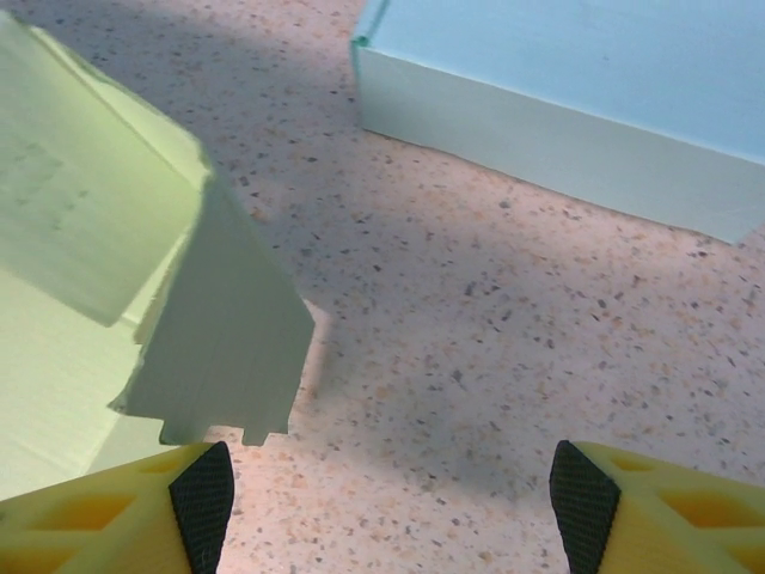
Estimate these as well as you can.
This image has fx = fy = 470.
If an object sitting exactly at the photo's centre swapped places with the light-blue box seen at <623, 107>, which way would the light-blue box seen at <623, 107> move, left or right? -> Left
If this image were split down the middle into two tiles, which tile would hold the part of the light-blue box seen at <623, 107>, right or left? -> Right
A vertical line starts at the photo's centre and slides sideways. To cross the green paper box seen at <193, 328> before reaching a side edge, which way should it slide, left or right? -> Left
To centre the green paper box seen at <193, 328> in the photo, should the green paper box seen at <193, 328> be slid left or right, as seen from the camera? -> Right
